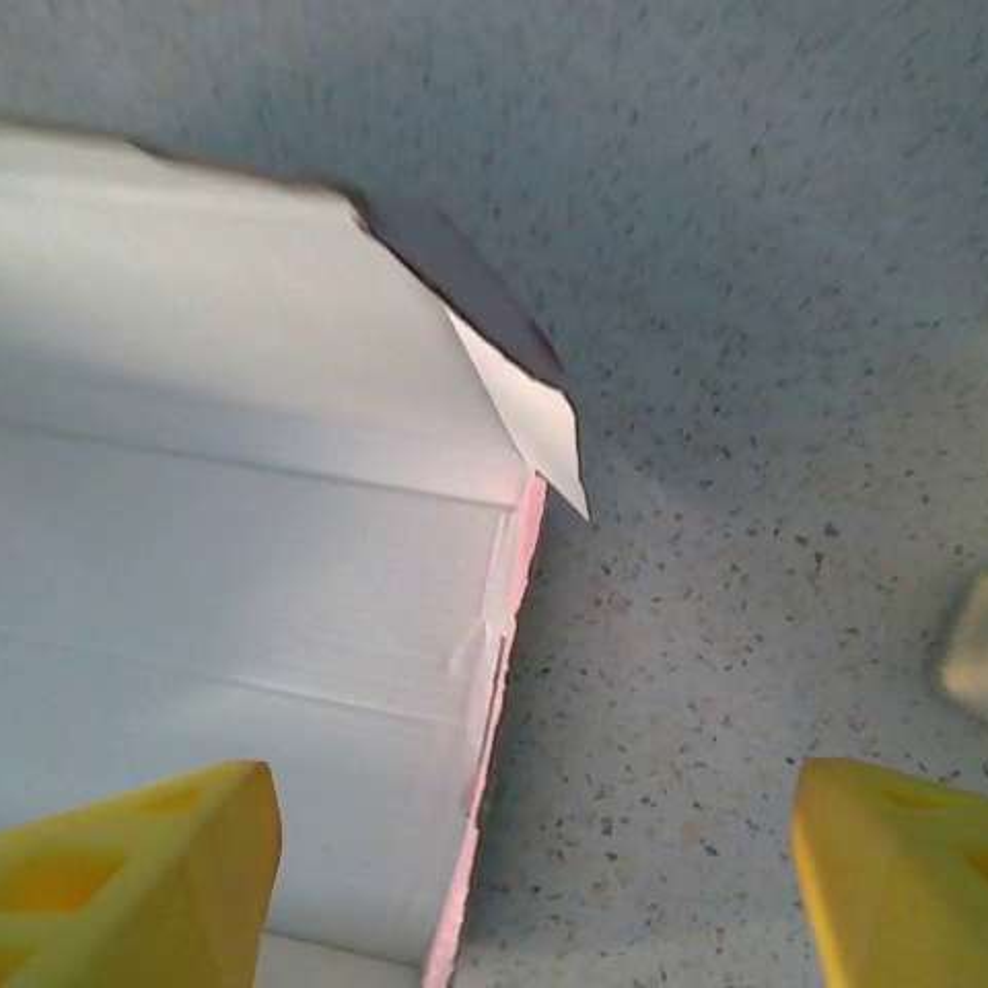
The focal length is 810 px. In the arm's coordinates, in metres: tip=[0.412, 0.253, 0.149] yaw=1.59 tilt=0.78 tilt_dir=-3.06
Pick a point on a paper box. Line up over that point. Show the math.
Paper box: pixel (219, 437)
Where the gripper would land: (559, 780)
Offset right in the image ≈ -0.103 m
Offset up in the image ≈ 0.100 m
Image right, in the arm's axes = (cos(yaw), sin(yaw)) = (cos(1.59), sin(1.59)) = (-0.019, 1.000)
Image up, in the arm's axes = (-sin(yaw), cos(yaw)) = (-1.000, -0.019)
Move = offset right × image right + offset up × image up = -0.103 × (-0.019, 1.000) + 0.100 × (-1.000, -0.019) = (-0.098, -0.105) m
Target = tip + move = (0.412, 0.253) + (-0.098, -0.105) = (0.314, 0.148) m
Distance to move = √((-0.098)² + (-0.105)²) = 0.144 m
Lined up before moving (within 0.02 m)? 0.144 ≥ 0.02, so no
